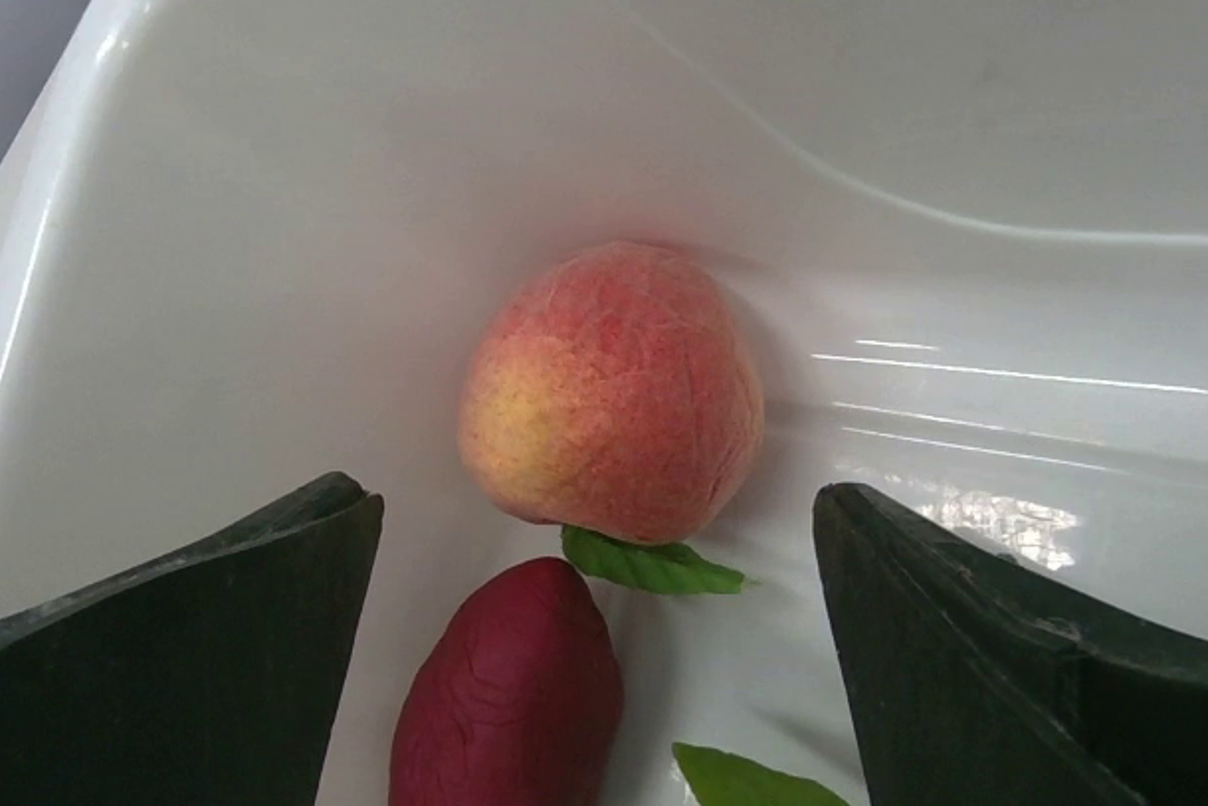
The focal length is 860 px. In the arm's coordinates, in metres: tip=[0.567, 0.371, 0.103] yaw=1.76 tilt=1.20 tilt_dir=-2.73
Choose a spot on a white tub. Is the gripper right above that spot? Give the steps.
White tub: pixel (1062, 131)
Where the gripper would land: (682, 513)
Offset right in the picture ≈ 0.080 m
Offset up in the picture ≈ 0.050 m
Picture right, in the arm's axes = (cos(yaw), sin(yaw)) = (cos(1.76), sin(1.76)) = (-0.188, 0.982)
Picture up, in the arm's axes = (-sin(yaw), cos(yaw)) = (-0.982, -0.188)
Move = offset right × picture right + offset up × picture up = 0.080 × (-0.188, 0.982) + 0.050 × (-0.982, -0.188) = (-0.064, 0.069) m
New position = tip + move = (0.567, 0.371) + (-0.064, 0.069) = (0.503, 0.440) m
Distance to move = √((-0.064)² + 0.069²) = 0.094 m
Lined up (within 0.02 m)? 0.094 ≥ 0.02, so no
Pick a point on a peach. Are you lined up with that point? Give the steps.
Peach: pixel (614, 389)
Where the gripper would land: (682, 513)
Offset right in the picture ≈ -0.005 m
Offset up in the picture ≈ 0.022 m
Picture right, in the arm's axes = (cos(yaw), sin(yaw)) = (cos(1.76), sin(1.76)) = (-0.188, 0.982)
Picture up, in the arm's axes = (-sin(yaw), cos(yaw)) = (-0.982, -0.188)
Move = offset right × picture right + offset up × picture up = -0.005 × (-0.188, 0.982) + 0.022 × (-0.982, -0.188) = (-0.021, -0.009) m
New position = tip + move = (0.567, 0.371) + (-0.021, -0.009) = (0.546, 0.362) m
Distance to move = √((-0.021)² + (-0.009)²) = 0.023 m
Lined up (within 0.02 m)? 0.023 ≥ 0.02, so no
